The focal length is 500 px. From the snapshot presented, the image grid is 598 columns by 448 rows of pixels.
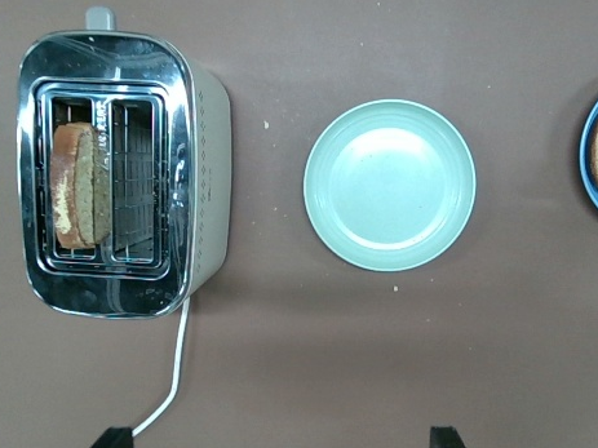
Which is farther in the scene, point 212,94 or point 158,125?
point 212,94

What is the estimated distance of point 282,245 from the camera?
621mm

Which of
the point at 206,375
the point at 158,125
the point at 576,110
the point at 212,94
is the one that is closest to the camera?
the point at 158,125

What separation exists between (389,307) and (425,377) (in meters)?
0.105

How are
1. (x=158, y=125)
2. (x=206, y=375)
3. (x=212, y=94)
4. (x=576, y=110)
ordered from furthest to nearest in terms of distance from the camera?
(x=206, y=375), (x=576, y=110), (x=212, y=94), (x=158, y=125)

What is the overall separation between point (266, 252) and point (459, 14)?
35.7cm

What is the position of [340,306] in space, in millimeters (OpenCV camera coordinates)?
(52, 104, 625)

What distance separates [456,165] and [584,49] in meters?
0.198

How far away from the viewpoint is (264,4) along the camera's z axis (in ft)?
1.933

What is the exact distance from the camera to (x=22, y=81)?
430 mm

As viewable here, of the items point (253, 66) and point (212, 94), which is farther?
point (253, 66)

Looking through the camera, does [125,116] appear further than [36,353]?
No

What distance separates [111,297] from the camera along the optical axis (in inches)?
17.67

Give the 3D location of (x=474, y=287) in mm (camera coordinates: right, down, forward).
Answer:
(218, 79, 611)

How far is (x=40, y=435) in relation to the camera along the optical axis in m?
0.673

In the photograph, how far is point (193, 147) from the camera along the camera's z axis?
43.5cm

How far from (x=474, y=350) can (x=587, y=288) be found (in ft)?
0.517

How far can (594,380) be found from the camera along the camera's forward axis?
0.615m

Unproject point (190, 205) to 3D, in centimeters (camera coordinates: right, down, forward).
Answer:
(-9.4, -1.5, 44.1)

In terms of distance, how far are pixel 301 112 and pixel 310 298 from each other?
227 millimetres

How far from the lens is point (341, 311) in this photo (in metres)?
0.626

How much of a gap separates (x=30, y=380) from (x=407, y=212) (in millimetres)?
540

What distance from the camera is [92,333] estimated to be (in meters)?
0.650
